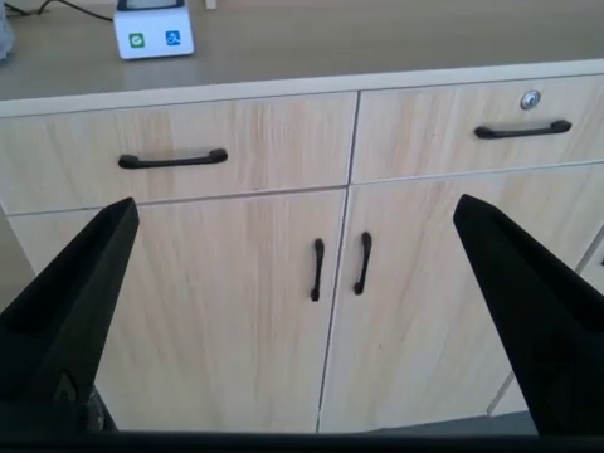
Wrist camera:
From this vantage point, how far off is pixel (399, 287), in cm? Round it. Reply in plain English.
Pixel (399, 287) lies at roughly 63 centimeters from the camera.
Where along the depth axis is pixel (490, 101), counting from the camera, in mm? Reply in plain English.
The camera sees pixel (490, 101) at a depth of 446 millimeters.
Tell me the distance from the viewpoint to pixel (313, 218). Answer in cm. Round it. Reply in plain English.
Pixel (313, 218) lies at roughly 50 centimeters from the camera.
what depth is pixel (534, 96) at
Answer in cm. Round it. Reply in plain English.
From the viewpoint of this photo, pixel (534, 96) is 46 centimeters away.
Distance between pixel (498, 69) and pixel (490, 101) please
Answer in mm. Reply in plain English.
Measured point to point, pixel (498, 69) and pixel (490, 101) are 34 millimeters apart.
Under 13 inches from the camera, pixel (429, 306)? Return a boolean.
false
